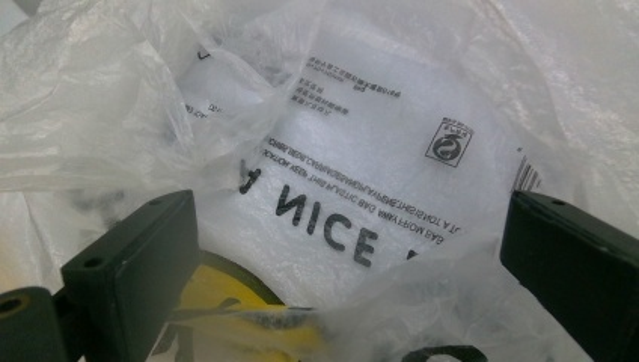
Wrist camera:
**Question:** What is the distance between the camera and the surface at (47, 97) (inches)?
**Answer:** 4.8

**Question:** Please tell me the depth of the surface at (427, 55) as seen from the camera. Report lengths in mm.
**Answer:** 175

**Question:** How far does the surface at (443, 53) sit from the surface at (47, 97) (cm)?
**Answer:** 18.1

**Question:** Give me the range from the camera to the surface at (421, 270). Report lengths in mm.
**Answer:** 126

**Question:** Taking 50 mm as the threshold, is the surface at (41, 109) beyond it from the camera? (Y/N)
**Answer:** Y.

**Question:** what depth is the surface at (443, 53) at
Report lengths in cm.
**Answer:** 17.5

